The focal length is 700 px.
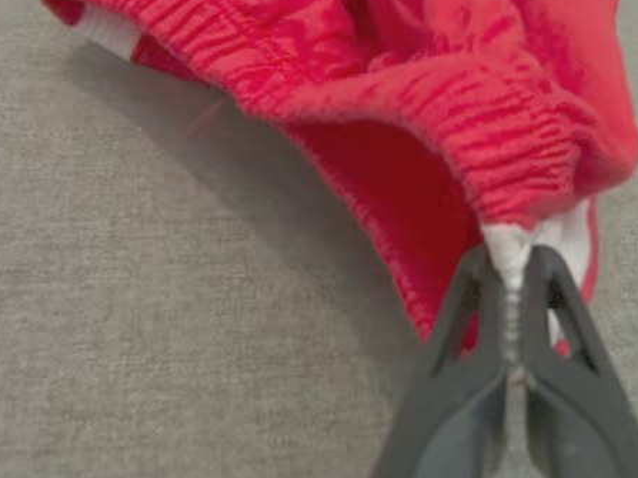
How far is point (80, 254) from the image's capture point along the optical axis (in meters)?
0.180

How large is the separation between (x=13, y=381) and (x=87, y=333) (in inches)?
0.60

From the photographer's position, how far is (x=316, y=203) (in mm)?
192

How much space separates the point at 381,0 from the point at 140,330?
8.9 cm

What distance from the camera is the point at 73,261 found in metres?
0.178

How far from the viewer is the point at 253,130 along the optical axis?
8.30 inches

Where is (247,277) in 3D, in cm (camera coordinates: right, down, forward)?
(-1.6, 0.9, 17.6)

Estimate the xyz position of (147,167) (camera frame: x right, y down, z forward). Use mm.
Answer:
(-43, -19, 200)

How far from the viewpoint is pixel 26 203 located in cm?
19.0

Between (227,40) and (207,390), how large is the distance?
7.8 cm

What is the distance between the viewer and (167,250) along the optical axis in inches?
7.12

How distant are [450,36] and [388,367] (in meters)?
0.073

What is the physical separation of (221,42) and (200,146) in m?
0.039

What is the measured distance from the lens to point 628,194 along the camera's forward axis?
197 millimetres

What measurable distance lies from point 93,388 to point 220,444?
1.09 inches

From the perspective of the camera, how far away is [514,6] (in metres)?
0.145

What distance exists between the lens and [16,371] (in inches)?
6.31

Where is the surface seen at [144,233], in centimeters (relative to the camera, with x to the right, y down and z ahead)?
(-3.9, -0.2, 18.4)
